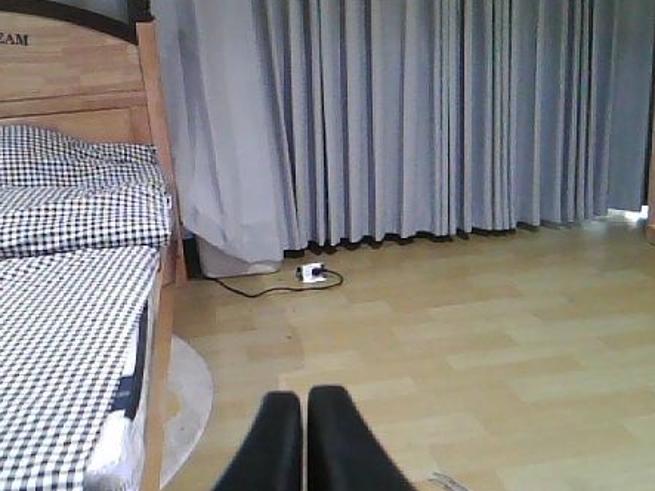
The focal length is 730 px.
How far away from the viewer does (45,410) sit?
1.109m

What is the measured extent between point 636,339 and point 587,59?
4.668 ft

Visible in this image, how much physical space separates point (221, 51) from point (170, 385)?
1.360 m

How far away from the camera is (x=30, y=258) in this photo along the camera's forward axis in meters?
1.834

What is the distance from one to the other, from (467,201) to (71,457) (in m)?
2.550

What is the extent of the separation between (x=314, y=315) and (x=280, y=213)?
24.33 inches

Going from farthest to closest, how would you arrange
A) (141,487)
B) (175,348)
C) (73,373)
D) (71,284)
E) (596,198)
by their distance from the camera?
(596,198) → (175,348) → (71,284) → (73,373) → (141,487)

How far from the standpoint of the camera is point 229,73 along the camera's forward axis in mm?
2877

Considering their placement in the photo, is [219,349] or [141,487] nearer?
[141,487]

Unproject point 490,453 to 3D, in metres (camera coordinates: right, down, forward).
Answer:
(0.394, 0.504, 1.798)

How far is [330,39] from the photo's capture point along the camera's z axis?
3000 millimetres

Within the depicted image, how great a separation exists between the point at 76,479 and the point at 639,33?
3.097 meters

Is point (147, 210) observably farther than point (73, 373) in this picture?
Yes

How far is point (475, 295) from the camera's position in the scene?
2.737 metres

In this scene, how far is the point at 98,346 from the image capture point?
131.7 centimetres

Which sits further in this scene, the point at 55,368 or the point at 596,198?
the point at 596,198

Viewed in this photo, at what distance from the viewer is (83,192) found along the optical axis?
2110 millimetres

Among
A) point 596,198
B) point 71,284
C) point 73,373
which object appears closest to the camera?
point 73,373

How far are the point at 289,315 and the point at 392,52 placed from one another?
1.225 metres

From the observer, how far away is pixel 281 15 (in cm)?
297.4

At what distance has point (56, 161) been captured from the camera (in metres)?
2.523

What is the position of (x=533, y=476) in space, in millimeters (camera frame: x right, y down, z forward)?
(471, 531, 1707)

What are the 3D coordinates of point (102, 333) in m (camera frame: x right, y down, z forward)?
(-0.424, 0.167, 1.376)
